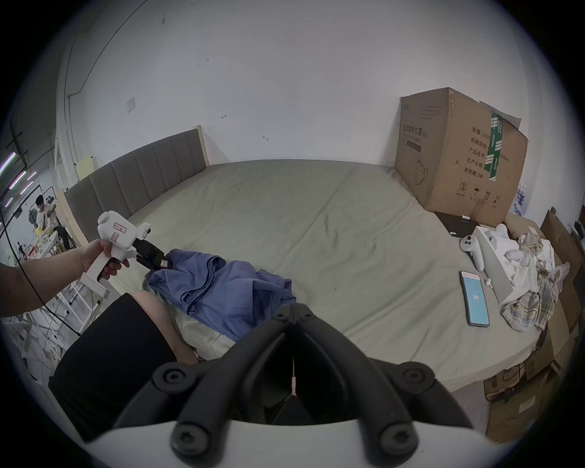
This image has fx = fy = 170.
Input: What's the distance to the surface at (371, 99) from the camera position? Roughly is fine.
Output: 81 cm
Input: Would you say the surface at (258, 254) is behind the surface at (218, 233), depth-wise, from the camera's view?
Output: no
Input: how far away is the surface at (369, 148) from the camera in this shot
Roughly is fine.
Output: 102 cm
